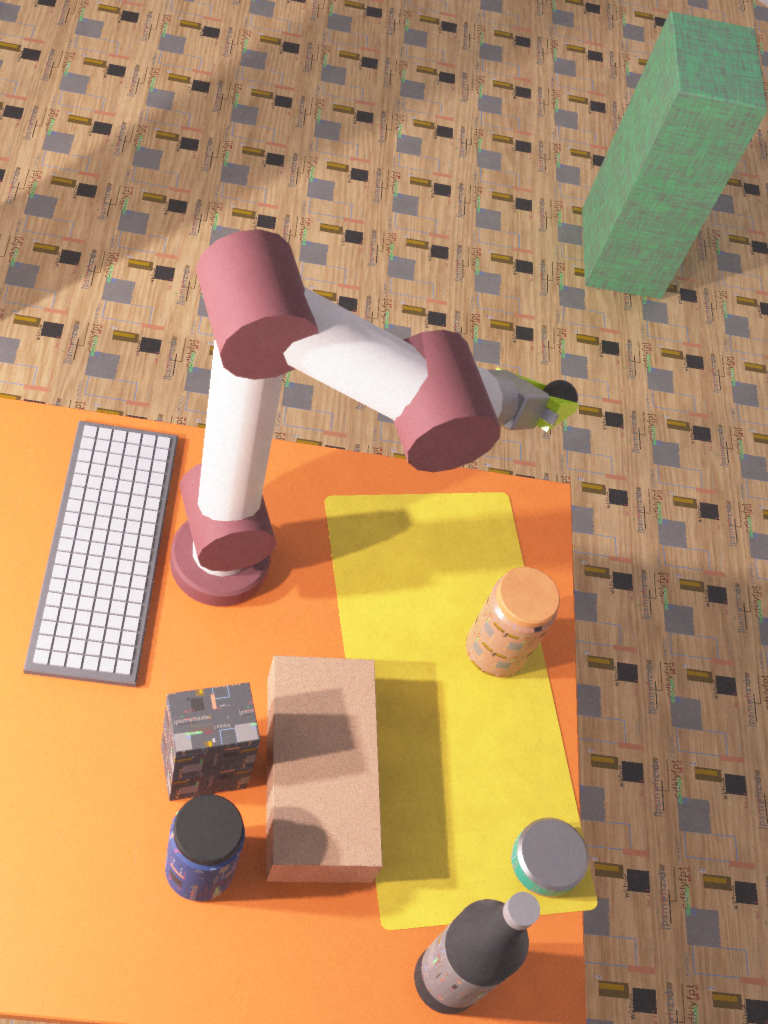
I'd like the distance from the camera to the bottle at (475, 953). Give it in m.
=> 1.22
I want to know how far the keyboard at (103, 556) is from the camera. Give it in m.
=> 1.57
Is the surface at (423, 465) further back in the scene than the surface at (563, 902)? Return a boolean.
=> false
